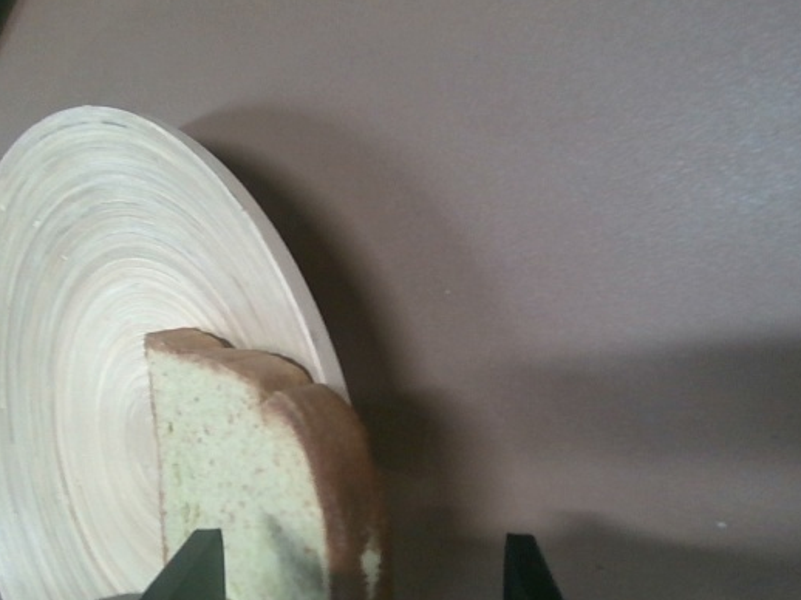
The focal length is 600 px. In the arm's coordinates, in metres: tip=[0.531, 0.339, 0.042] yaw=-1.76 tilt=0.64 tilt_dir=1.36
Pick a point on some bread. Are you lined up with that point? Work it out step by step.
Bread: at (272, 511)
Spot straight below the gripper: (368, 558)
Gap right in the picture: about -0.028 m
Gap up in the picture: about 0.010 m
Picture right, in the arm's axes = (cos(yaw), sin(yaw)) = (cos(-1.76), sin(-1.76)) = (-0.188, -0.982)
Picture up, in the arm's axes = (-sin(yaw), cos(yaw)) = (0.982, -0.188)
Move = gap right * picture right + gap up * picture up = -0.028 * (-0.188, -0.982) + 0.010 * (0.982, -0.188) = (0.015, 0.026) m
Goal = tip + move = (0.531, 0.339) + (0.015, 0.026) = (0.546, 0.365) m
Distance to move = sqrt(0.015^2 + 0.026^2) = 0.030 m
Lined up (within 0.02 m)? 0.030 >= 0.02, so no
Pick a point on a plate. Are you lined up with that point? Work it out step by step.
Plate: at (81, 354)
Spot straight below the gripper: (368, 558)
Gap right in the picture: about -0.221 m
Gap up in the picture: about 0.038 m
Picture right, in the arm's axes = (cos(yaw), sin(yaw)) = (cos(-1.76), sin(-1.76)) = (-0.188, -0.982)
Picture up, in the arm's axes = (-sin(yaw), cos(yaw)) = (0.982, -0.188)
Move = gap right * picture right + gap up * picture up = -0.221 * (-0.188, -0.982) + 0.038 * (0.982, -0.188) = (0.079, 0.210) m
Goal = tip + move = (0.531, 0.339) + (0.079, 0.210) = (0.610, 0.549) m
Distance to move = sqrt(0.079^2 + 0.210^2) = 0.224 m
Lined up (within 0.02 m)? 0.224 >= 0.02, so no
